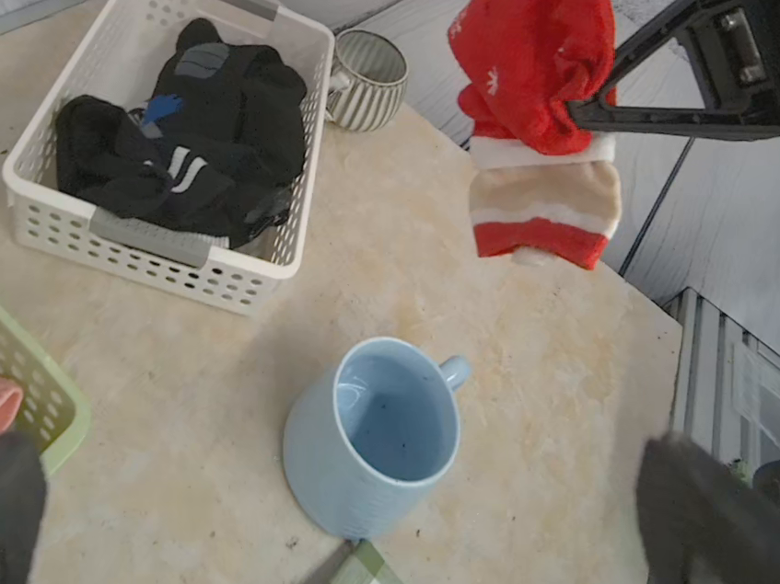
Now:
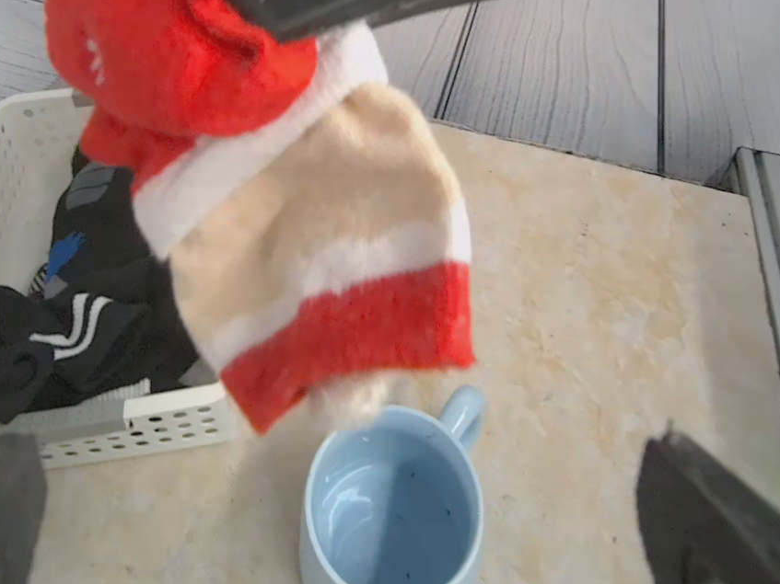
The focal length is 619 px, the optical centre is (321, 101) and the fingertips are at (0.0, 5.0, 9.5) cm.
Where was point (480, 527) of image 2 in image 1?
[450, 457]
